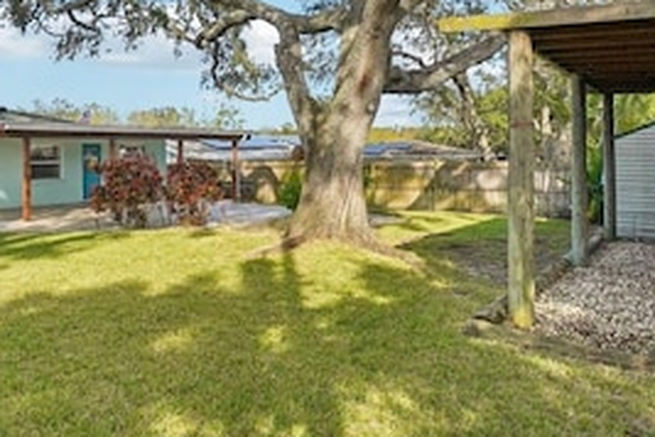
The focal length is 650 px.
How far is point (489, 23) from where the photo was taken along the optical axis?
17.1 feet

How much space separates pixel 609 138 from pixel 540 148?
1245cm

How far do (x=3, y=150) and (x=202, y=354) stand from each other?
13755 millimetres

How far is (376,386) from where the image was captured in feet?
14.2

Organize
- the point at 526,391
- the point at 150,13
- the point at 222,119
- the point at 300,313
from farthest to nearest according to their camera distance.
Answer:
the point at 222,119, the point at 150,13, the point at 300,313, the point at 526,391

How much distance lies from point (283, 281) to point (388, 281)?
1.24 m

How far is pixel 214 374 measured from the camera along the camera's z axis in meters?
4.52

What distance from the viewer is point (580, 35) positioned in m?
5.66

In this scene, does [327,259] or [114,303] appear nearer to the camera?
[114,303]

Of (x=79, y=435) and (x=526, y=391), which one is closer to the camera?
(x=79, y=435)

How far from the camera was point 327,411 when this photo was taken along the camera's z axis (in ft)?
12.9

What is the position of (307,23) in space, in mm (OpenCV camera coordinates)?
(-377, -3609, 11562)

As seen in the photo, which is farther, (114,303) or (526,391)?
(114,303)

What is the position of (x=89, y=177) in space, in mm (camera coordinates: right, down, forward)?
(-6988, -1240, 18566)

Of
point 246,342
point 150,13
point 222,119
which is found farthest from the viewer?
point 222,119

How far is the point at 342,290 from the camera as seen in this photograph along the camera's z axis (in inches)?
284

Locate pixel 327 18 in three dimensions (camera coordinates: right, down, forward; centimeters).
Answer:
(-2, -370, 1157)

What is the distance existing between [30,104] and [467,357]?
4463 cm

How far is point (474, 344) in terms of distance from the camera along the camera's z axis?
17.2 ft

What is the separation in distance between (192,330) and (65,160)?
13.8 meters

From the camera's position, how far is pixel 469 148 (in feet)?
98.1

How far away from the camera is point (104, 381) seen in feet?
14.3

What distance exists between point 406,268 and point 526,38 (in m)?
3.87
